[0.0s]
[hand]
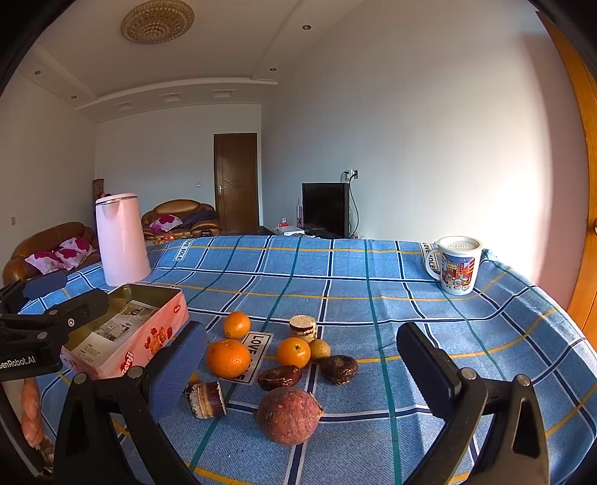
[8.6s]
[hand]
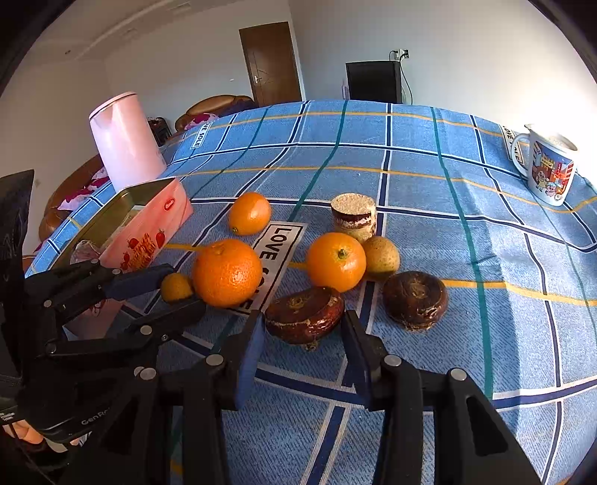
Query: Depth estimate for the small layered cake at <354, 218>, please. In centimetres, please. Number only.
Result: 15.2
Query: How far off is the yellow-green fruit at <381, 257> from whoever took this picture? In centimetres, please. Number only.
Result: 13.1
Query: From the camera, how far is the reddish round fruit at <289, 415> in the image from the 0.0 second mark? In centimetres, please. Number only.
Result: 13.4
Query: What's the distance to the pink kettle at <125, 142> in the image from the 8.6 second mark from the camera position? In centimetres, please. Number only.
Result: 31.0
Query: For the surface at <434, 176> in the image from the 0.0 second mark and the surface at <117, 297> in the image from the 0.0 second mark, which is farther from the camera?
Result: surface at <434, 176> in the image from the 0.0 second mark
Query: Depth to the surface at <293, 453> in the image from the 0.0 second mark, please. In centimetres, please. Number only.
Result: 13.1
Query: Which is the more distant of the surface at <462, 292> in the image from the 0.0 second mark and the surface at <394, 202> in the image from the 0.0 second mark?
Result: surface at <394, 202> in the image from the 0.0 second mark
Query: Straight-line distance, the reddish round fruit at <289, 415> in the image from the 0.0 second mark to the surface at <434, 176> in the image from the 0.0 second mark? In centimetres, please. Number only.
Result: 135.0
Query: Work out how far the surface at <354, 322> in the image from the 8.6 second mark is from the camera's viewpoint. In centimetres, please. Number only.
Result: 9.9
